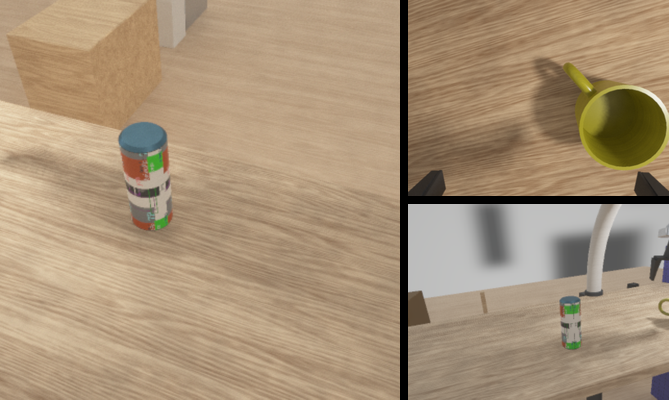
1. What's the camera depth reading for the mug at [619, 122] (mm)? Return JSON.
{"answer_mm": 246}
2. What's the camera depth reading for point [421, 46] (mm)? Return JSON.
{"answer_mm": 268}
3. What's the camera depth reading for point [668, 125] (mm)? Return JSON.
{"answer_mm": 167}
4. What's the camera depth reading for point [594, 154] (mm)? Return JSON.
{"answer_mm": 182}
